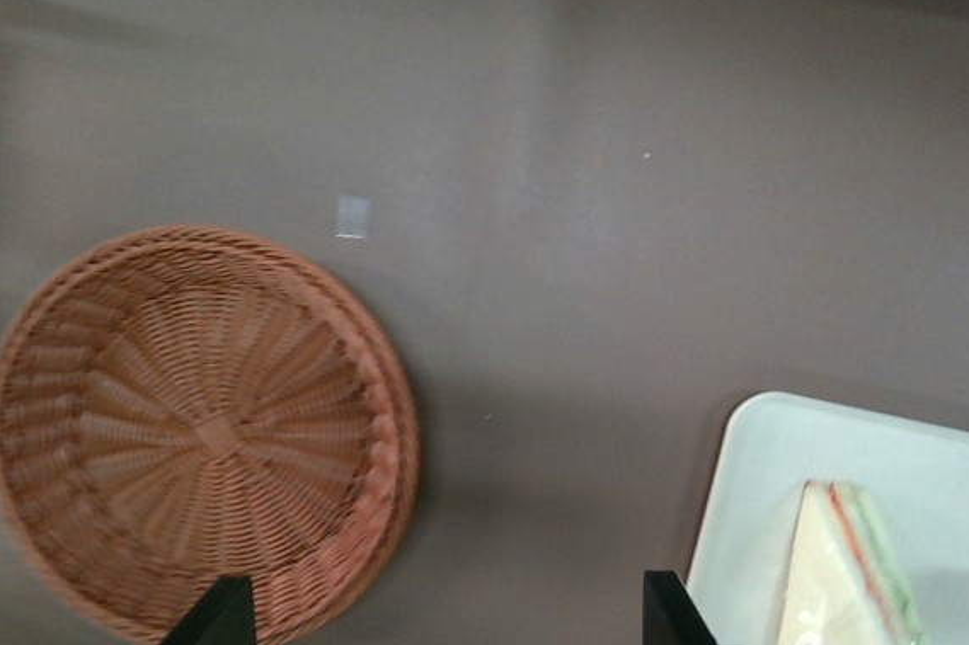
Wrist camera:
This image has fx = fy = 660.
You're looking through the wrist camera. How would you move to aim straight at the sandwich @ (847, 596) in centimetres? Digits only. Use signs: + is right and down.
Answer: [27.0, 18.2]
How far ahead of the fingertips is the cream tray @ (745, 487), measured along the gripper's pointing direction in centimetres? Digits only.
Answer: 31.8
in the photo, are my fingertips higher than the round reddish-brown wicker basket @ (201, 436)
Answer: no
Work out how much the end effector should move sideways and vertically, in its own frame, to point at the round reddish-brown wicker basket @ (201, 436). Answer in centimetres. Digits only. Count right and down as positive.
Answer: [-20.2, 7.1]
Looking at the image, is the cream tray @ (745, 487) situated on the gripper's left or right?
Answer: right
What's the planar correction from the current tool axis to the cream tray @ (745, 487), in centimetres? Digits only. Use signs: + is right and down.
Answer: [20.3, 11.2]
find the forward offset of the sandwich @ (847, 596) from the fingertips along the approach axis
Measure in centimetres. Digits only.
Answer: 28.5
